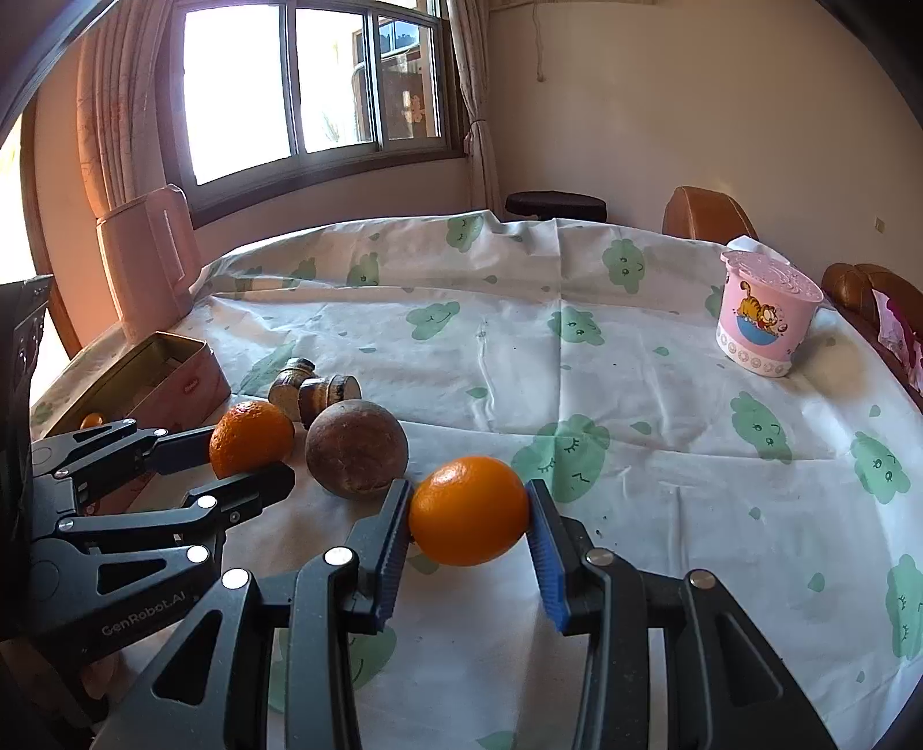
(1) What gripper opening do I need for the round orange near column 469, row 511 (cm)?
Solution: ~3.7 cm
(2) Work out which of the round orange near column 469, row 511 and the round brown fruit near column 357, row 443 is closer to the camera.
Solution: the round orange
